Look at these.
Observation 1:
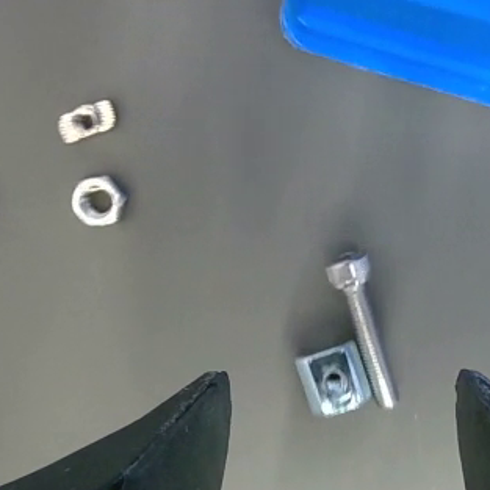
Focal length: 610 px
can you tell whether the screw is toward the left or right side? right
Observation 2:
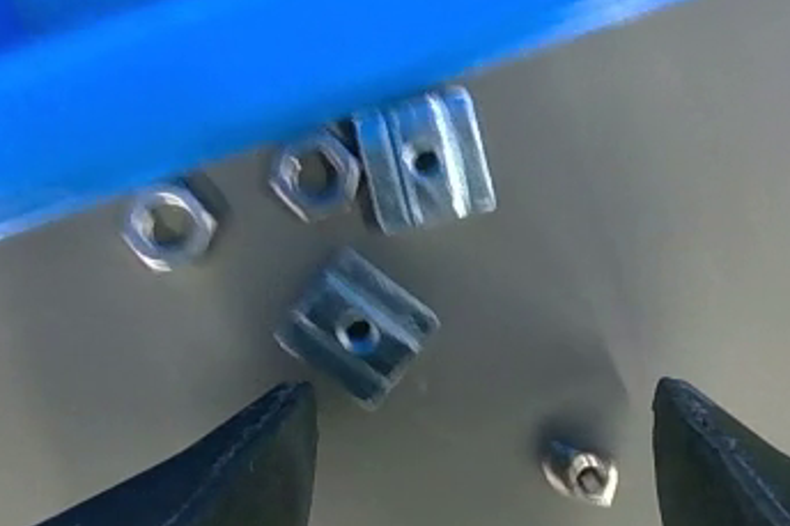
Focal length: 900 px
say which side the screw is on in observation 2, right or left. right
